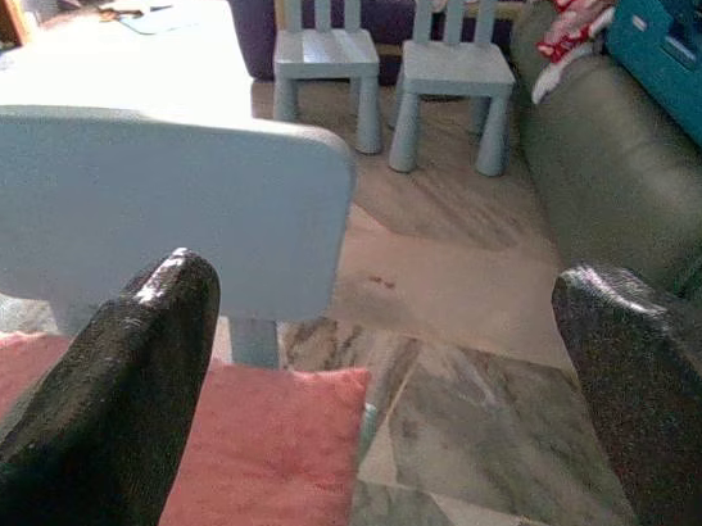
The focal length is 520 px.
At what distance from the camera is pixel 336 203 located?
1.345 feet

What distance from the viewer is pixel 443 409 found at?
0.96m

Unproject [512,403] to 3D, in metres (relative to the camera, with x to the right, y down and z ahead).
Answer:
(0.295, 0.255, 0.967)

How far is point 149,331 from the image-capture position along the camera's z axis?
0.07 meters

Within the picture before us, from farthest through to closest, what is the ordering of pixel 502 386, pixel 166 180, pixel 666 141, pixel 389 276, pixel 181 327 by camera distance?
pixel 389 276
pixel 502 386
pixel 666 141
pixel 166 180
pixel 181 327

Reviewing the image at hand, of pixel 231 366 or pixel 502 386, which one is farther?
pixel 502 386

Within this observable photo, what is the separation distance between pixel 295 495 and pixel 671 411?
366 millimetres

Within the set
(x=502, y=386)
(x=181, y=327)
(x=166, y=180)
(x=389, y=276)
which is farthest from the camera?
(x=389, y=276)

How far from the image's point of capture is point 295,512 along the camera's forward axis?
0.38 m

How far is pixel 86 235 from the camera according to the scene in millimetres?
449

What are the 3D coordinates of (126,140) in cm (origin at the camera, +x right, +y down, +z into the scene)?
(-17.3, -9.5, 39.6)

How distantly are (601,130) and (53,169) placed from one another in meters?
0.88

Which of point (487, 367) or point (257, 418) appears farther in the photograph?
point (487, 367)

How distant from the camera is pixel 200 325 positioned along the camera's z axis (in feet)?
0.30

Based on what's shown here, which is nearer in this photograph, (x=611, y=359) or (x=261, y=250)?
(x=611, y=359)

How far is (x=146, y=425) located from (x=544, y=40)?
1309mm

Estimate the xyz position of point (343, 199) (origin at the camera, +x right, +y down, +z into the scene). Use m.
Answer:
(-0.006, -0.050, 0.408)

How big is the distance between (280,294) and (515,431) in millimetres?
634

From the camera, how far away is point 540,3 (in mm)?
1357

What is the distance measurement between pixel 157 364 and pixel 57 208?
43.0 cm

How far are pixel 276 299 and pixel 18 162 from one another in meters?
0.24

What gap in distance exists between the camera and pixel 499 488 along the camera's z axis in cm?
85.8

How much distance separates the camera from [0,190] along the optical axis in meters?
0.43
